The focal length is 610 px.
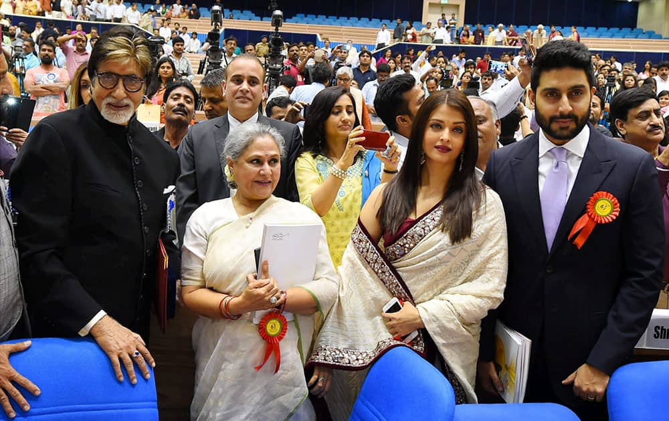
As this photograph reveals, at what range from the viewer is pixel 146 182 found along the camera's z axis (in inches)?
73.7

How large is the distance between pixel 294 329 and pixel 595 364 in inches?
36.1

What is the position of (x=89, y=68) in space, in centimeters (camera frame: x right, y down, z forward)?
(-71, -41, 177)

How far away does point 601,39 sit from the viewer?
21672 millimetres

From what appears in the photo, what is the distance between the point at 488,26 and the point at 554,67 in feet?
80.0

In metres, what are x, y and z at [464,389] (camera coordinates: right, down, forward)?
(0.40, 0.56, 1.88)

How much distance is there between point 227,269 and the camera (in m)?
1.92

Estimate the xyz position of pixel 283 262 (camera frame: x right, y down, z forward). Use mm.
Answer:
(-158, 160, 1873)

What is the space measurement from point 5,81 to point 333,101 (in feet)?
4.05

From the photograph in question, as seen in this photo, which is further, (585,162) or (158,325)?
(158,325)

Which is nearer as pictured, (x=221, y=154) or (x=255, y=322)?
(x=255, y=322)

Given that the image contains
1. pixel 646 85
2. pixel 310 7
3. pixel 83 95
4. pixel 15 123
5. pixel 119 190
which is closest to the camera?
pixel 119 190

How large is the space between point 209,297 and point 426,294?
68 cm

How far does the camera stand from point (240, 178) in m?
2.02

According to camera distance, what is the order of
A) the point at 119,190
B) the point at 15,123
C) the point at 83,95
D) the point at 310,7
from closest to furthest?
1. the point at 119,190
2. the point at 83,95
3. the point at 15,123
4. the point at 310,7

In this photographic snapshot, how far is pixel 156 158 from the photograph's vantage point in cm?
194

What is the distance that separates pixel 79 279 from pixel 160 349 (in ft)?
2.18

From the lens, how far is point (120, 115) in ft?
5.86

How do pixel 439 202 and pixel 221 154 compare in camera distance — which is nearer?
pixel 439 202

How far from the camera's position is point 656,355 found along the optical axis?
2.00 m

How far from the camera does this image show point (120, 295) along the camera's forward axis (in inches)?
71.7

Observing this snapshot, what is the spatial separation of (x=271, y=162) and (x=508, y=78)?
7.85m

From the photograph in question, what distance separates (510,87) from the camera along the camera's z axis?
325cm
